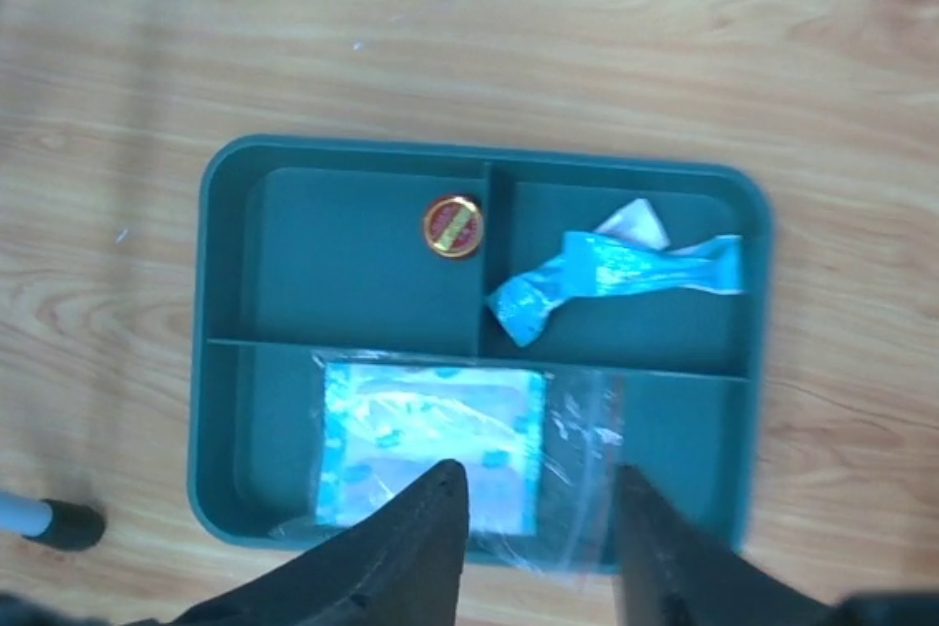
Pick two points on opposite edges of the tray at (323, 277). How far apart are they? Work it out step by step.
Physical size ≈ 21.5 cm
Edges: (195, 337), (760, 366)
Size in the image = √((760 - 195)² + (366 - 337)²) = 566 px
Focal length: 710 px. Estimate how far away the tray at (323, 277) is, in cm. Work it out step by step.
Distance from the camera = focal length × physical size / size in the image = 710 × 21.5 / 566 = 27.0 cm
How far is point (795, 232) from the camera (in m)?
0.289
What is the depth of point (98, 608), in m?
0.302
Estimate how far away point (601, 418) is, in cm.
28.9
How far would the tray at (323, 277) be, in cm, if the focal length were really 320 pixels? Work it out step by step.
Distance from the camera = focal length × physical size / size in the image = 320 × 21.5 / 566 = 12.2 cm
